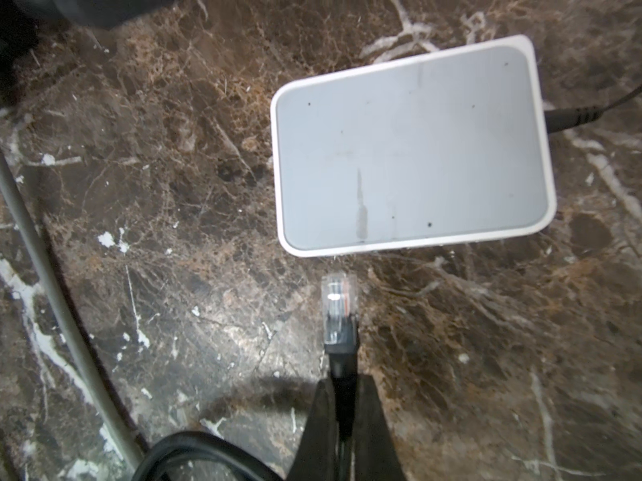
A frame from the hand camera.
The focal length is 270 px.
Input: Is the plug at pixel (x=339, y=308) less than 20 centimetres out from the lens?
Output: Yep.
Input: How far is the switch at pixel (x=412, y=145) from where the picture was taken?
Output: ~10.4 centimetres.
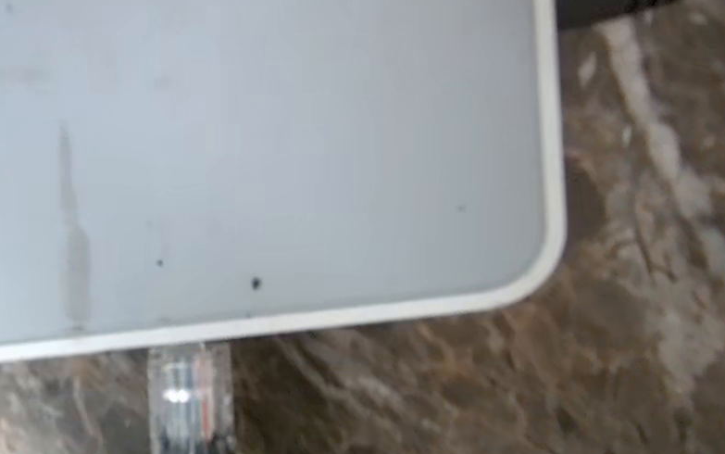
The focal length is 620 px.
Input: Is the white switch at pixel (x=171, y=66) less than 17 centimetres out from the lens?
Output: Yep.
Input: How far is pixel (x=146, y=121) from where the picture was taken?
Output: ~8.7 centimetres.
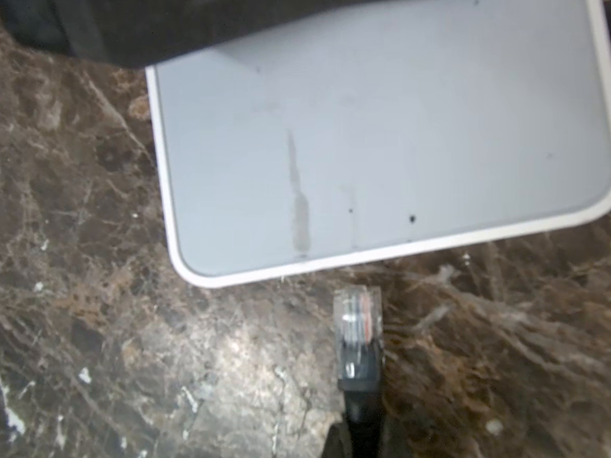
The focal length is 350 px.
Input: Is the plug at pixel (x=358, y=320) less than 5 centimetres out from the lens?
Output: Nope.
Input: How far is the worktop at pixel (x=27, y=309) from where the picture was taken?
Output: ~14.1 centimetres.
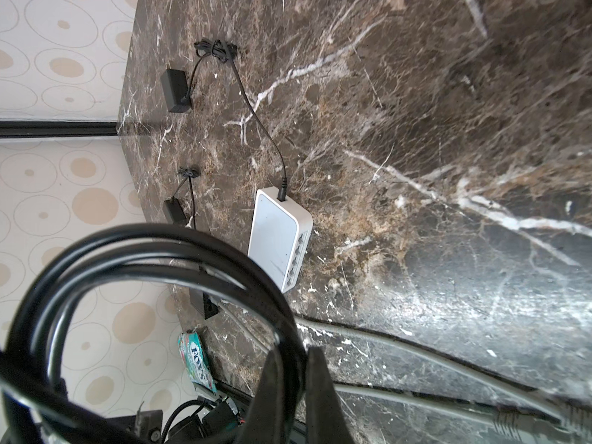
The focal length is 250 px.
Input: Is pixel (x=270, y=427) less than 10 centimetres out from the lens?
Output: Yep.
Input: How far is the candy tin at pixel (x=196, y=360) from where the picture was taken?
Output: ~60.2 centimetres.
